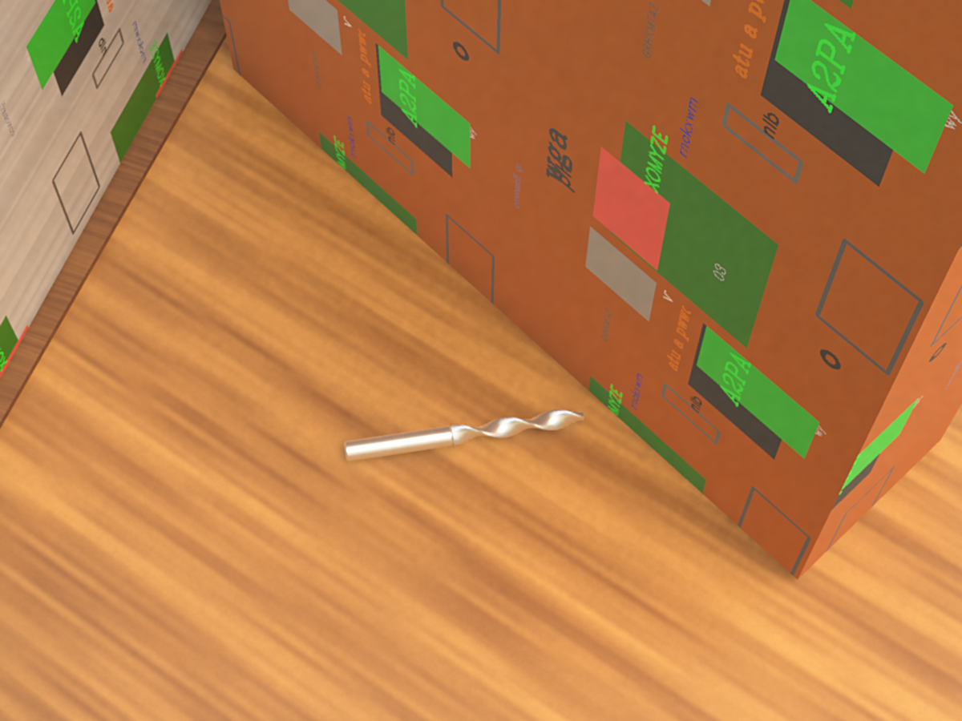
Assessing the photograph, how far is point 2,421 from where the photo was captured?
15.48 inches

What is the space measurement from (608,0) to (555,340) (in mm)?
127

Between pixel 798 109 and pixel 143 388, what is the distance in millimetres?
199

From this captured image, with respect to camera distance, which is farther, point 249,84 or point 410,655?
point 249,84

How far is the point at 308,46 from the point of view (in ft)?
1.302

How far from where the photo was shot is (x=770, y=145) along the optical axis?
0.273 metres

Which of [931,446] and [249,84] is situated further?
[249,84]

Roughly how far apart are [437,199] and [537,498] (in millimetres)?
77

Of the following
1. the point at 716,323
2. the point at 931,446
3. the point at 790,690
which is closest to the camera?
the point at 716,323

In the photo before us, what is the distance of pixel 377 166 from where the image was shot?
16.19 inches

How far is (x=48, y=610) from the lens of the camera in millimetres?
371

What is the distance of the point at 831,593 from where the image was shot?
0.374m

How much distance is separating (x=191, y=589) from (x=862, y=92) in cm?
20.2

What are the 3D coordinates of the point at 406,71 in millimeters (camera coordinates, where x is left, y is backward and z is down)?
(17, -363, -65)

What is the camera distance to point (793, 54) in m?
0.252

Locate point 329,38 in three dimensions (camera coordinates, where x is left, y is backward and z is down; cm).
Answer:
(3.6, -38.4, -7.7)

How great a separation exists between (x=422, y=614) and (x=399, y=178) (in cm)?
11.0

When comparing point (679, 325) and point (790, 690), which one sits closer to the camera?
point (679, 325)

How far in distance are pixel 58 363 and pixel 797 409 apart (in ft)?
0.613

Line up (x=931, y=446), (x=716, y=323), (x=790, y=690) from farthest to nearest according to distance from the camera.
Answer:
(x=931, y=446), (x=790, y=690), (x=716, y=323)

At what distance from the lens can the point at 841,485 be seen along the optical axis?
330 millimetres

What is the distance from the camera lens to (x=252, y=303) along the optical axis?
411 mm

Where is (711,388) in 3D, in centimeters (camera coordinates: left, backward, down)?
(-5.0, -34.7, 0.6)
